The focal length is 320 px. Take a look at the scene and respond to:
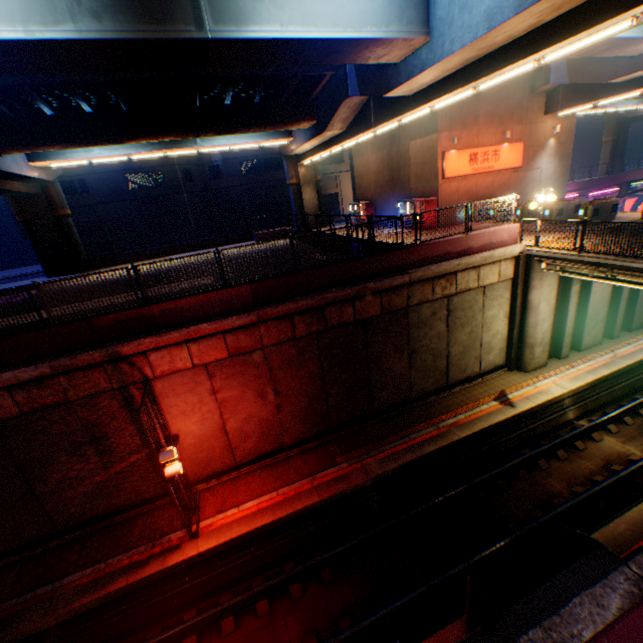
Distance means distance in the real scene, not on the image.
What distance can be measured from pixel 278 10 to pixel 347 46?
2.45m

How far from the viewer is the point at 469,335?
15.0 m

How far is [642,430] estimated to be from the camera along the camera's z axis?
1331 cm

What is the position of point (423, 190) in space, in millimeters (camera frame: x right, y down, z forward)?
(7157, -9201, 22562)

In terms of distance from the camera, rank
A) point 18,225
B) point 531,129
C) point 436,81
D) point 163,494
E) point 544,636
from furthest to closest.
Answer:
point 18,225 > point 531,129 > point 436,81 > point 163,494 > point 544,636

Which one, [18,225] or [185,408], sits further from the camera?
[18,225]

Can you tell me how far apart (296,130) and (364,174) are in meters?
7.81

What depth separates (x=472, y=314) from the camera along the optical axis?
1464 centimetres

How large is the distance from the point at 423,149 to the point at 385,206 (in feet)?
20.9

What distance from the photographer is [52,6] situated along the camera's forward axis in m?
7.54

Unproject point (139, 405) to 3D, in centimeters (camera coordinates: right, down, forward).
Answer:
(-600, 276, 1059)

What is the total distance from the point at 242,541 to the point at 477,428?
9.67m

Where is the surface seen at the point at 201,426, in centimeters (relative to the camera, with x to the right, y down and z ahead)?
(-433, 378, 1159)

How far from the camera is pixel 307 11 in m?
9.34

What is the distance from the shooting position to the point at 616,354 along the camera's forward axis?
16438 mm

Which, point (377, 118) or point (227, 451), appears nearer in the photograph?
point (227, 451)

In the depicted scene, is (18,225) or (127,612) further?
(18,225)

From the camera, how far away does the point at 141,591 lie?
9.59m

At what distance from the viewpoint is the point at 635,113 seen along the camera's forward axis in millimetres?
40625

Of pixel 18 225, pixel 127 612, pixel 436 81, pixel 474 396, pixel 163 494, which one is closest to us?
pixel 127 612

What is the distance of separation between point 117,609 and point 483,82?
2052cm

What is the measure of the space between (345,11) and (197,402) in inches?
522

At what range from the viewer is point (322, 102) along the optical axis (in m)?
19.2
